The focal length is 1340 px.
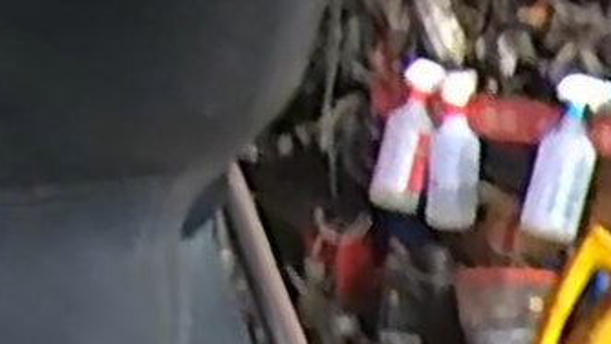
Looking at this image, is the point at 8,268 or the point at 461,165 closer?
the point at 8,268

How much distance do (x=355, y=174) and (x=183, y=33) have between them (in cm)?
188.9

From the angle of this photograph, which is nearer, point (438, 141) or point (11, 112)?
point (11, 112)

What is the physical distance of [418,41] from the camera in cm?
222.4

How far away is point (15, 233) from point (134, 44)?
78mm

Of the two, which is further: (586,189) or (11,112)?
(586,189)

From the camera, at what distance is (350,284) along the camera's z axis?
2408mm

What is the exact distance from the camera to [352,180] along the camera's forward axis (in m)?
2.362

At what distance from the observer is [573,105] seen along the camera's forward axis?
1.908 metres

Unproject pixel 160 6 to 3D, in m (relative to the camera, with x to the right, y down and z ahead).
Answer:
(-0.049, -0.056, 0.458)

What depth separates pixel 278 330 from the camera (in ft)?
2.292

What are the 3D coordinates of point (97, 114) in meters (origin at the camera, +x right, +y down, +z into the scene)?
(-0.072, -0.020, 0.470)

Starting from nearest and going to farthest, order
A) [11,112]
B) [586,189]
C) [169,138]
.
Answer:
[11,112] < [169,138] < [586,189]

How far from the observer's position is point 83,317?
49.3cm

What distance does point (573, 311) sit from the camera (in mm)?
1689

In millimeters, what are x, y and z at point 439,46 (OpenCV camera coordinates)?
(221, -205, 2202)

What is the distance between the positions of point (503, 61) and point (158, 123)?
163.1 cm

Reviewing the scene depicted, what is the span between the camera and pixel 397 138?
214.8cm

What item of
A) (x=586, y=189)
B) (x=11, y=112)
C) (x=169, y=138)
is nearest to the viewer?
(x=11, y=112)

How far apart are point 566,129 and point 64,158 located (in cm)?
149.0

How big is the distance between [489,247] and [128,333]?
1.682 meters

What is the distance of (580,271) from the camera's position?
168.6cm

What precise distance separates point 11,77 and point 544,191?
1.506 meters
